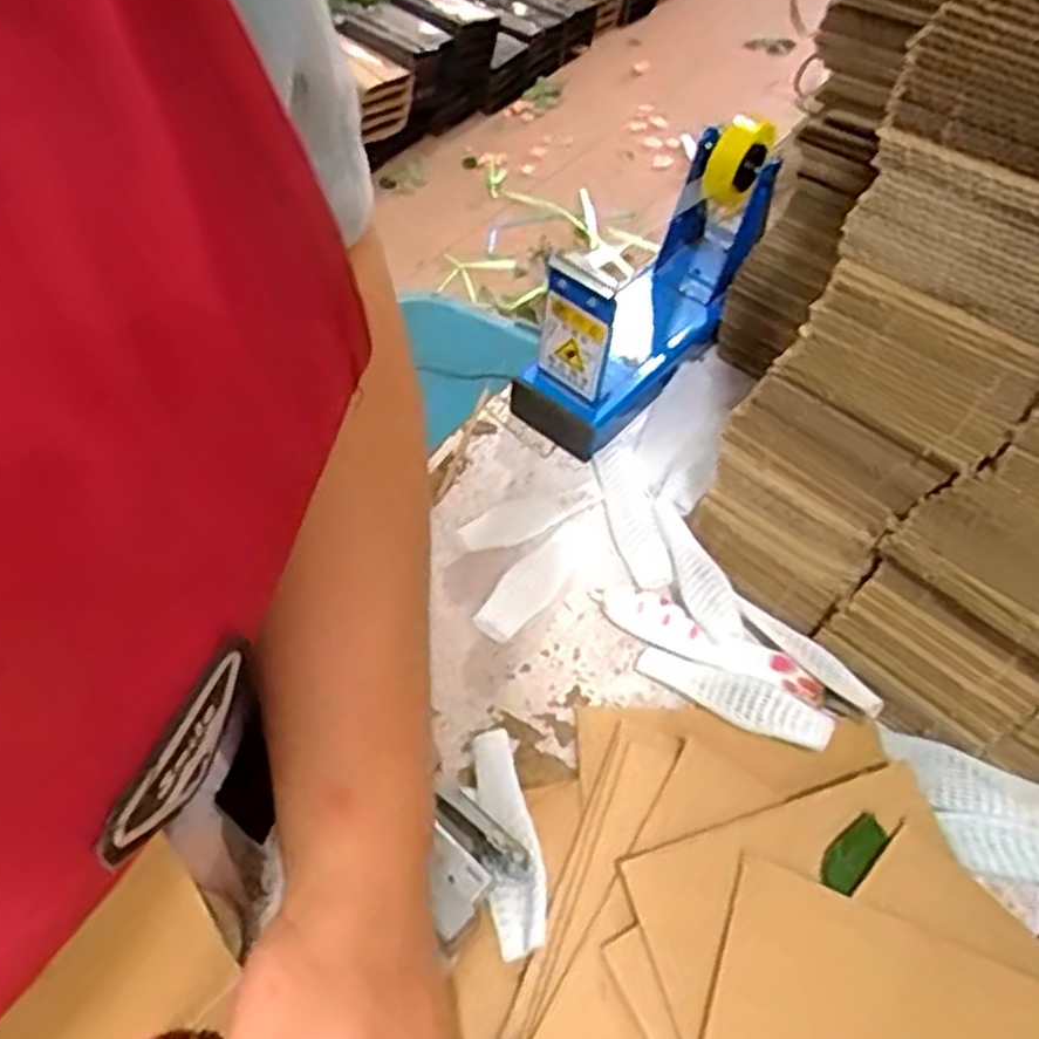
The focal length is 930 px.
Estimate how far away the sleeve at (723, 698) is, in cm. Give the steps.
Opposite edges: (636, 669), (835, 730)
Physical size ≈ 9.7 cm
Size in the image = sqrt((835 - 636)^2 + (730 - 669)^2) = 208 px
Depth = focal length * physical size / size in the image = 930 * 9.7 / 208 = 43.4 cm
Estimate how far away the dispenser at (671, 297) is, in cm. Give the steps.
Opposite edges: (515, 416), (779, 159)
Physical size ≈ 21.9 cm
Size in the image = sqrt((779 - 515)^2 + (416 - 159)^2) = 368 px
Depth = focal length * physical size / size in the image = 930 * 21.9 / 368 = 55.3 cm
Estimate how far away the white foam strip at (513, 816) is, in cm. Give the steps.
Opposite edges: (488, 729), (528, 955)
Physical size ≈ 9.8 cm
Size in the image = sqrt((528 - 488)^2 + (955 - 729)^2) = 230 px
Depth = focal length * physical size / size in the image = 930 * 9.8 / 230 = 39.6 cm
